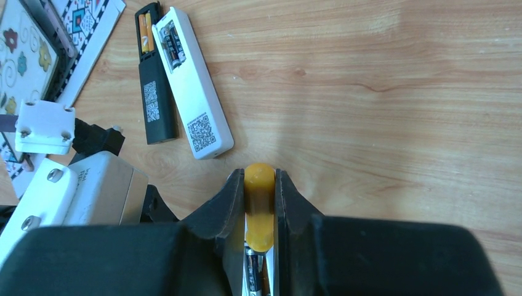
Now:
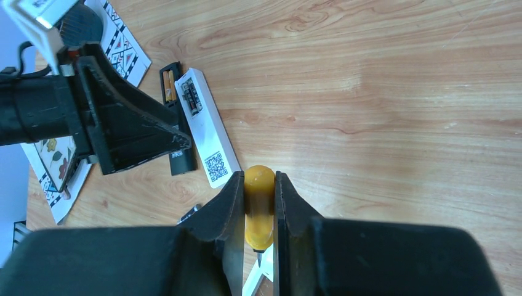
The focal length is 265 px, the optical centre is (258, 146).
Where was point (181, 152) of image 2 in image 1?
[158, 115]
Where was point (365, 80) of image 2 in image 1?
[406, 18]
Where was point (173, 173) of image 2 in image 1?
[149, 142]
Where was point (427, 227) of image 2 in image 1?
on the gripper
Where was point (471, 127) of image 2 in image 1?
out of view
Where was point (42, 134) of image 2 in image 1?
out of view
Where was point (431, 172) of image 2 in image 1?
[494, 143]
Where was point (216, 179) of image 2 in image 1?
[201, 149]
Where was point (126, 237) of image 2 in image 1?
on the gripper
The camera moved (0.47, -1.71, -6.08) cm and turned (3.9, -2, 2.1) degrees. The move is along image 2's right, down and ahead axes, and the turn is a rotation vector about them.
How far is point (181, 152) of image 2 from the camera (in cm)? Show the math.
Match in image 1: (158, 115)
Lens distortion: small
Without the rotation = (158, 115) rotated by (-3.9, 2, -2.1) degrees = (168, 137)
Shift in y = 137 - 152 = -15 px
Pixels from centre = 137 - 146 = -9 px
Depth = (focal length * move down - pixels from centre * move ahead) / shift = (265 * (-1.71) - (-9) * (-6.08)) / (-15) = (-453.15 - 54.72) / (-15) = -507.87 / (-15) = 33.9 cm
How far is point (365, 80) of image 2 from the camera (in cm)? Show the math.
Match in image 1: (406, 18)
Lens distortion: small
Without the rotation = (406, 18) rotated by (-3.9, 2, -2.1) degrees = (409, 32)
Shift in y = 32 - 80 = -48 px
Pixels from centre = 32 - 146 = -114 px
Depth = (focal length * move down - pixels from centre * move ahead) / shift = (265 * (-1.71) - (-114) * (-6.08)) / (-48) = (-453.15 - 693.12) / (-48) = -1146.27 / (-48) = 23.9 cm
